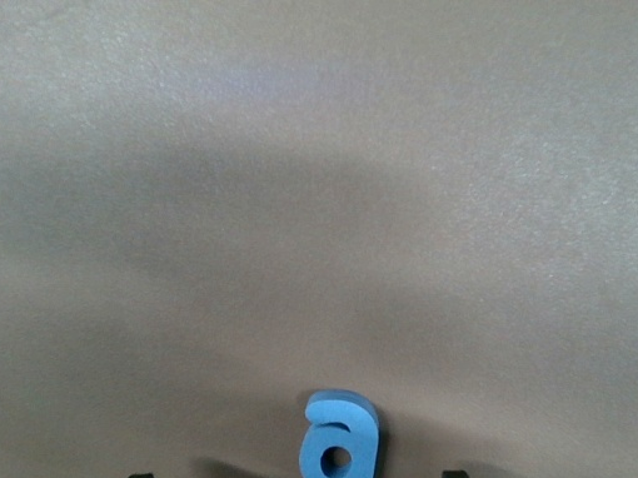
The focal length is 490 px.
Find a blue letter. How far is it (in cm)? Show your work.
Location: (344, 419)
Endpoints: (304, 439), (377, 448)
Span in the image = sqrt((377 - 304)^2 + (448 - 439)^2) = 74 px
Physical span: about 2.2 cm
Depth = focal length * physical span / span in the image = 490 * 2.2 / 74 = 14.6 cm
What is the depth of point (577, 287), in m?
0.14
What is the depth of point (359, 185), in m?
0.14
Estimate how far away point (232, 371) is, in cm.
15.3
